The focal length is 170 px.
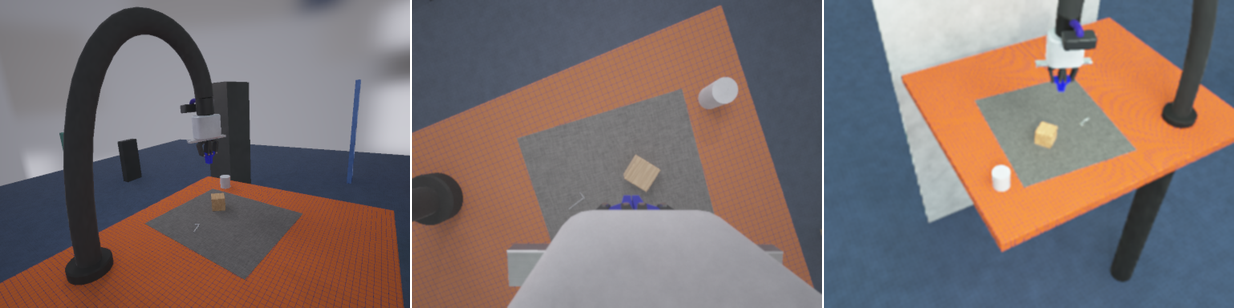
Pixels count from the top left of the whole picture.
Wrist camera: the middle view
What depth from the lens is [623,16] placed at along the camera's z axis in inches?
41.92

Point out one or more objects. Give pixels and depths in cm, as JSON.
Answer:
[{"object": "cylinder", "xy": [718, 93], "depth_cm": 24.7}, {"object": "block", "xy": [641, 173], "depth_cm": 25.6}, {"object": "hex key", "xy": [577, 200], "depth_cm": 30.0}]

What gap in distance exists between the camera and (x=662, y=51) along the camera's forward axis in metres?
0.28

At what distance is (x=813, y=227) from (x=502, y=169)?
1.87 metres

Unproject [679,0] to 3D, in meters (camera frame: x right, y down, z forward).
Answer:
(0.400, -0.976, 1.056)

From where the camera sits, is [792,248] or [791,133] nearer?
[792,248]

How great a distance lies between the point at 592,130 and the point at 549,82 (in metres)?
0.11

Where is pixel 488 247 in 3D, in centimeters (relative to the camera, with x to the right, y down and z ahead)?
(-24.0, 17.5, 31.0)

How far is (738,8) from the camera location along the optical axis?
3.471 feet

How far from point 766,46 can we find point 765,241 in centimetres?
134.4

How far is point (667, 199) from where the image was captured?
30.1 centimetres

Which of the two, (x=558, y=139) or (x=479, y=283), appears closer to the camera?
(x=558, y=139)

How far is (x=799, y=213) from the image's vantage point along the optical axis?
1.15 metres

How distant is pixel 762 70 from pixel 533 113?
1.43 metres

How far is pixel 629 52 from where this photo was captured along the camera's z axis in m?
0.28

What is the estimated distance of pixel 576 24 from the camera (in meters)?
1.07

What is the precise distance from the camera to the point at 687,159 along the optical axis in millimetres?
295

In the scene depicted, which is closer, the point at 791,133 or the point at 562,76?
the point at 562,76
